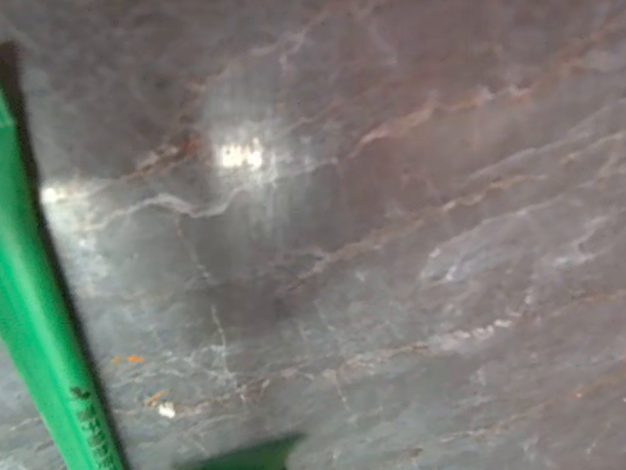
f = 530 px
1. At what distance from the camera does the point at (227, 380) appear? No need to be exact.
12 cm.
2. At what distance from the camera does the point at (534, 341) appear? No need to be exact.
14 cm.
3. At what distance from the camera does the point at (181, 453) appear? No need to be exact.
13 cm.
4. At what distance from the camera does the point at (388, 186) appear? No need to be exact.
10 cm.
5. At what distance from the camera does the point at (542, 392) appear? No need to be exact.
16 cm.
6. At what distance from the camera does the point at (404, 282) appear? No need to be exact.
11 cm.
